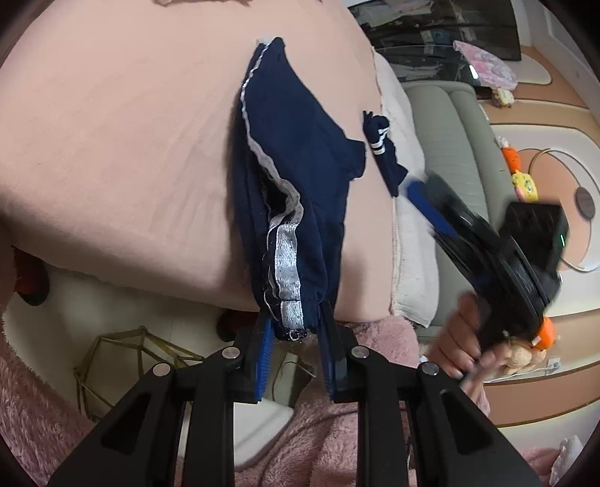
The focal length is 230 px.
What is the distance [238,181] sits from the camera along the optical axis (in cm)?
14.8

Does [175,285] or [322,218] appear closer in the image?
[175,285]

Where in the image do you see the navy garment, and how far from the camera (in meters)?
[296, 149], 0.200 meters

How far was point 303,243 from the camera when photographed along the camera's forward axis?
0.13m

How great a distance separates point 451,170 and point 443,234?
1.04 meters

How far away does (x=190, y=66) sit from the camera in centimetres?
11.5

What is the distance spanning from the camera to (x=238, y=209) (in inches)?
5.76

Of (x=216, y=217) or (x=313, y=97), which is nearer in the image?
(x=216, y=217)

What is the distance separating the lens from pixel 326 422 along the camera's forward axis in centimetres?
23.8

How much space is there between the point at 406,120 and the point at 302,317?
106.7cm

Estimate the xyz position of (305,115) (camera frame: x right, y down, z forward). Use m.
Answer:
(0.007, -0.136, 0.220)

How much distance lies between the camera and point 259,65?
16.5 centimetres

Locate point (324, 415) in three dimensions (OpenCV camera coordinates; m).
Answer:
(0.035, 0.233, 0.252)

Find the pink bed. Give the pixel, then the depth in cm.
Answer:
[112, 130], 7.9 cm

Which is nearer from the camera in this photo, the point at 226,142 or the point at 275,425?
the point at 226,142

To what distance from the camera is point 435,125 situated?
3.329ft

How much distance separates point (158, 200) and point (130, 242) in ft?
0.09

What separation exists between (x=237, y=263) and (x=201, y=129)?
0.09 m

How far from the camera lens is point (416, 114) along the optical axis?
1092 millimetres
